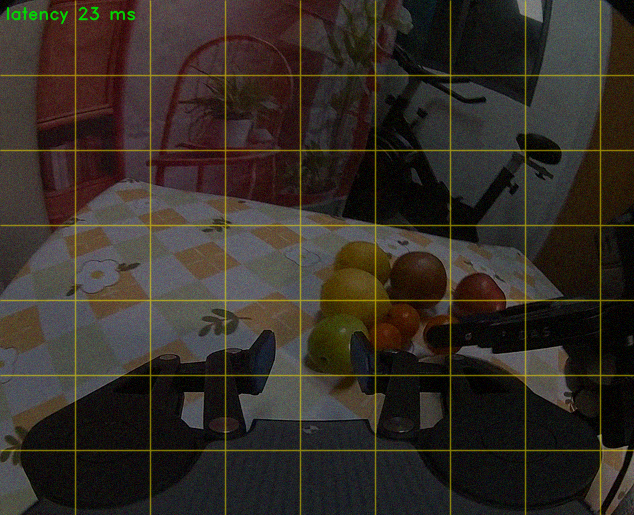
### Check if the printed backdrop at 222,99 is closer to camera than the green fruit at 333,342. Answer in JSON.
{"result": false}

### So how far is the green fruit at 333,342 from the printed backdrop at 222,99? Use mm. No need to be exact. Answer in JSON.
{"result_mm": 739}

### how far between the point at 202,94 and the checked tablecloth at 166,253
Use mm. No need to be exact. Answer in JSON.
{"result_mm": 549}

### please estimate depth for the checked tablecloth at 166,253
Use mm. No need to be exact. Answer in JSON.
{"result_mm": 305}

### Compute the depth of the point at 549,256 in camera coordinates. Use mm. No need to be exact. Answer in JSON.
{"result_mm": 728}

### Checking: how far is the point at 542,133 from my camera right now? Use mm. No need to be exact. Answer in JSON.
{"result_mm": 981}

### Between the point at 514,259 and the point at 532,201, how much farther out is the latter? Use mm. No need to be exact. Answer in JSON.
{"result_mm": 577}

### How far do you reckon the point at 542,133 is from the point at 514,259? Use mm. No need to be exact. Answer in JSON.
{"result_mm": 996}

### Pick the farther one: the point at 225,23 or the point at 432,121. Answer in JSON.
{"result": "point at 432,121"}

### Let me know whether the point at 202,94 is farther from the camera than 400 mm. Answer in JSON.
{"result": true}

